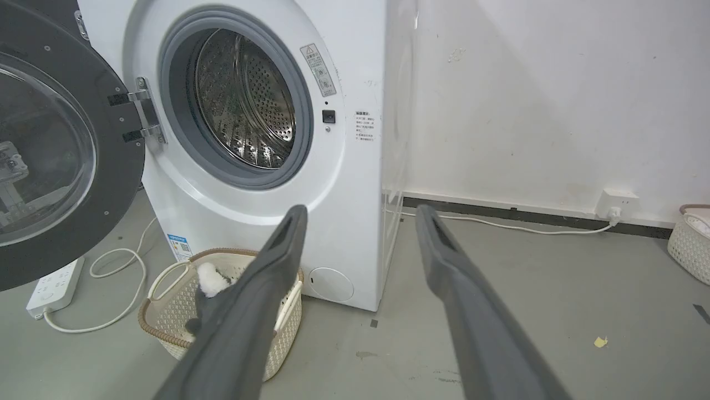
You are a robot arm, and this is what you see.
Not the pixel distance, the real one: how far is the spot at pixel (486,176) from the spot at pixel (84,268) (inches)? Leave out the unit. 53.9
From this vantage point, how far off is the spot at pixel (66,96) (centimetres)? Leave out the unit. 43.9
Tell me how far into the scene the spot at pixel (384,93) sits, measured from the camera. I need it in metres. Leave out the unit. 0.404
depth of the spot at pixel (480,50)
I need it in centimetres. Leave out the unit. 77.8
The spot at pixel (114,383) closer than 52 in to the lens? yes
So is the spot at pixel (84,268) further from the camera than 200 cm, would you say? no
